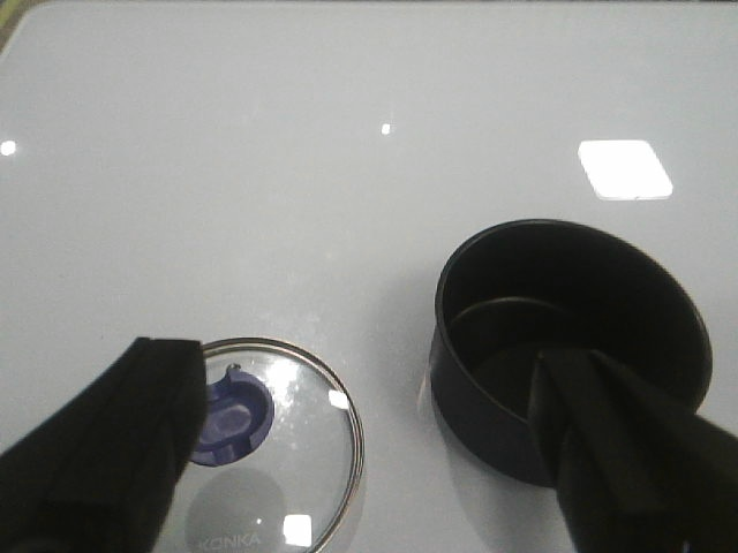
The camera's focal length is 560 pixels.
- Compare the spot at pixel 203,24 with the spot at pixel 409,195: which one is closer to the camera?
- The spot at pixel 409,195
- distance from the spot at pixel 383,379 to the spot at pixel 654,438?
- 342 millimetres
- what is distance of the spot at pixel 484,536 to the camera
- 348 millimetres
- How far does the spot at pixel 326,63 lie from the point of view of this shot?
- 696 millimetres
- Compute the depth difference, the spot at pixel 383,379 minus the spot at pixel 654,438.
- 333 millimetres
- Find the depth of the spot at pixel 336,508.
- 357 millimetres
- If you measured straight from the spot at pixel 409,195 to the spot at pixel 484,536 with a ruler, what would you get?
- 306 millimetres
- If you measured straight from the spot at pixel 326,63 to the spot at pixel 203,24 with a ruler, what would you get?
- 181 millimetres
